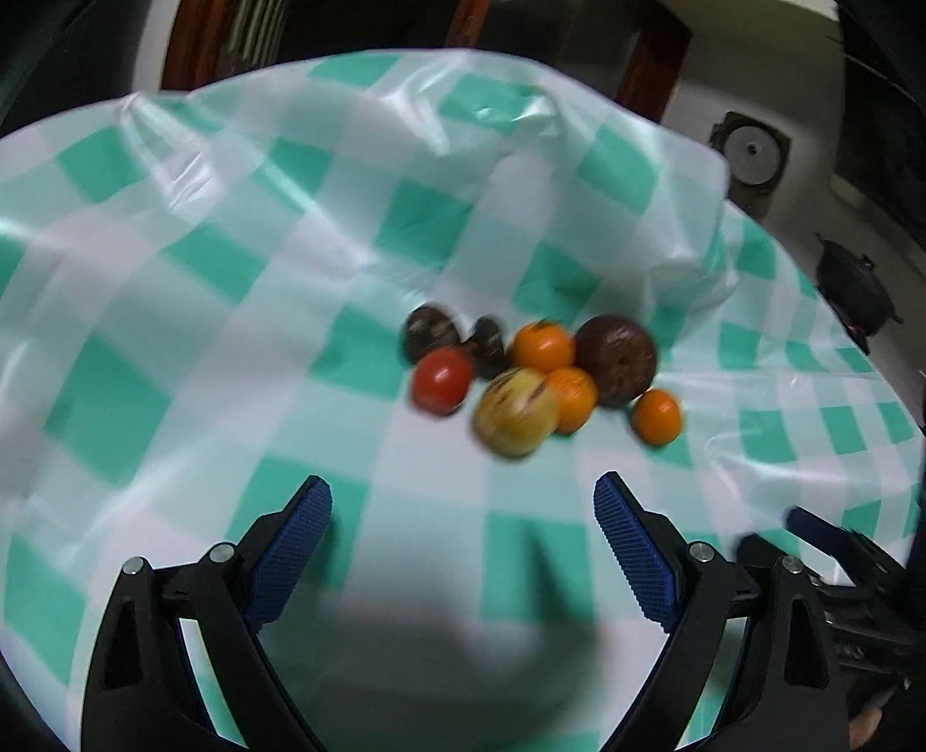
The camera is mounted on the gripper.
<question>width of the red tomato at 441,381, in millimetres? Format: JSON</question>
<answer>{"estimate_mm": 31}</answer>
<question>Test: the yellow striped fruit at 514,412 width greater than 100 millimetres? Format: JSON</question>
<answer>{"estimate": false}</answer>
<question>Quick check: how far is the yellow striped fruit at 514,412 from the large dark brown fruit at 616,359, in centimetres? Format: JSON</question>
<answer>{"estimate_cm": 9.6}</answer>
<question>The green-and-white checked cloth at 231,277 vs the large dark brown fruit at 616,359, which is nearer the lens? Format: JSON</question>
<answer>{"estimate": "green-and-white checked cloth"}</answer>
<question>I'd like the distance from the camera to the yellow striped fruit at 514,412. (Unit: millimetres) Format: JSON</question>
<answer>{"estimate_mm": 172}</answer>
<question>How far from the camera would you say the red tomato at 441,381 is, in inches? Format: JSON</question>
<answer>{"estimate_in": 7.4}</answer>
